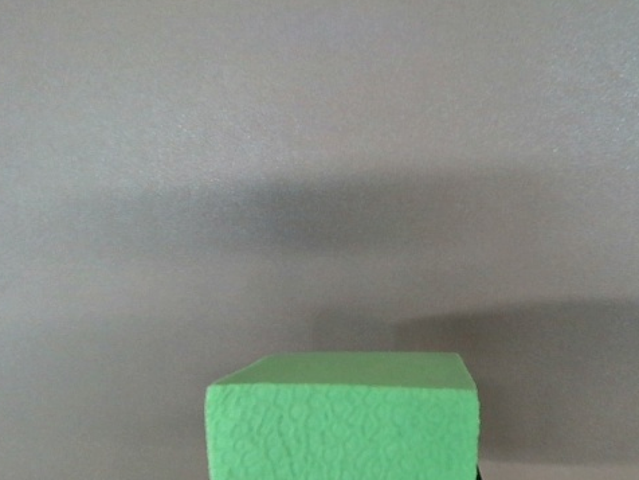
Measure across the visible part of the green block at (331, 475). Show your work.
True size ~ 5.7 cm
Edges: (210, 475), (475, 475)
Size in the image = 475 - 210 = 265 px
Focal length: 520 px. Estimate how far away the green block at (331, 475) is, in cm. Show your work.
Distance = focal length * true size / size in the image = 520 * 5.7 / 265 = 11.2 cm
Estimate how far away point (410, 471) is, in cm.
10.9
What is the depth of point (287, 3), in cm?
19.5
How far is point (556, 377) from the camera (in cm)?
20.2
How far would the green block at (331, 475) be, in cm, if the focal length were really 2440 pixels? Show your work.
Distance = focal length * true size / size in the image = 2440 * 5.7 / 265 = 52.5 cm
